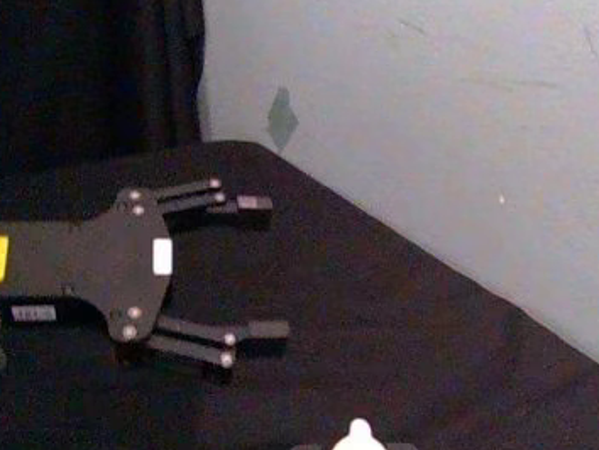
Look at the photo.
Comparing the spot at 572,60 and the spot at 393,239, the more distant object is the spot at 393,239.
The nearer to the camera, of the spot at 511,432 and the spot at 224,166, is the spot at 511,432.
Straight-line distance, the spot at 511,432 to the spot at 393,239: 24.3 centimetres.
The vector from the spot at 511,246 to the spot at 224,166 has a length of 36.1 centimetres.
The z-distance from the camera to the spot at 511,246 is 49.7 centimetres.
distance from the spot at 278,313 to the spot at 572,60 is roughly 26.5 centimetres
